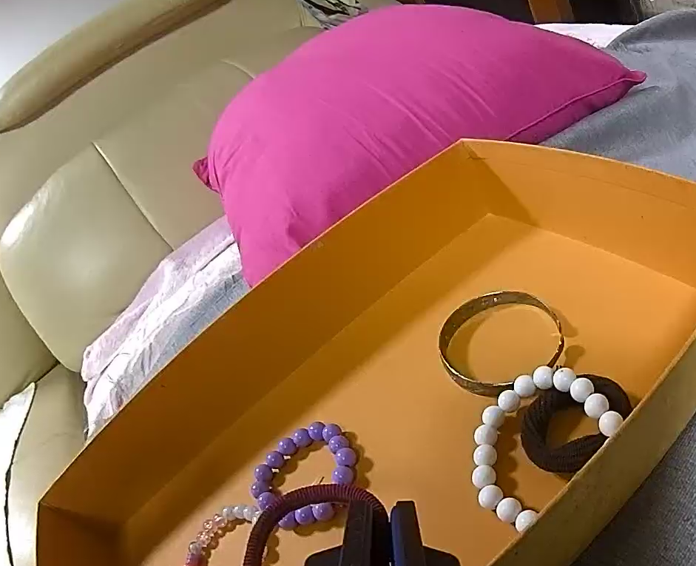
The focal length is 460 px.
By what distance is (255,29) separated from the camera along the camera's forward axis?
75.1 centimetres

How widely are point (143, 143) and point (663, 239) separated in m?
0.625

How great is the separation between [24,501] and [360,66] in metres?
0.524

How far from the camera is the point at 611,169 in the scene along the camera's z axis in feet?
0.645

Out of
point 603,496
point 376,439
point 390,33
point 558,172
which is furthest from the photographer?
point 390,33

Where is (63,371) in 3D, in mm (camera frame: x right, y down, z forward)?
(-476, 119, 645)

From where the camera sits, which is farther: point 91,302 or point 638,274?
point 91,302

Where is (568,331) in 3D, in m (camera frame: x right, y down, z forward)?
(0.105, 0.019, 0.199)

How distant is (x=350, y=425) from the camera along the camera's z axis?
0.216 meters

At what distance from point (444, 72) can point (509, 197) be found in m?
0.134

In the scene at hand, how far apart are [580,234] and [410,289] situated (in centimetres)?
11.0

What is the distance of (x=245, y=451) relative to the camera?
0.237 meters

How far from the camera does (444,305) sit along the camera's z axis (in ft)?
0.833

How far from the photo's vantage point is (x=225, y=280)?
1.427ft

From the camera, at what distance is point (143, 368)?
398 millimetres

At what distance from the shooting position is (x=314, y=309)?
271 millimetres

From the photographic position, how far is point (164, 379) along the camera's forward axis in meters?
0.238

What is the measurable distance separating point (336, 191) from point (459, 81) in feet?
0.458

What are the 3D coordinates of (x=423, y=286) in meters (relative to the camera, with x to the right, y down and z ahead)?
(0.046, 0.002, 0.277)

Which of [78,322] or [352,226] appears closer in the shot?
[352,226]

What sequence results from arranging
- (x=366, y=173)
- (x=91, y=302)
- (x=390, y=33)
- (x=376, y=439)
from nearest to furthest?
1. (x=376, y=439)
2. (x=366, y=173)
3. (x=390, y=33)
4. (x=91, y=302)

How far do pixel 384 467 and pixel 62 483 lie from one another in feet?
0.646

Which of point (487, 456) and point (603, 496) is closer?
point (603, 496)
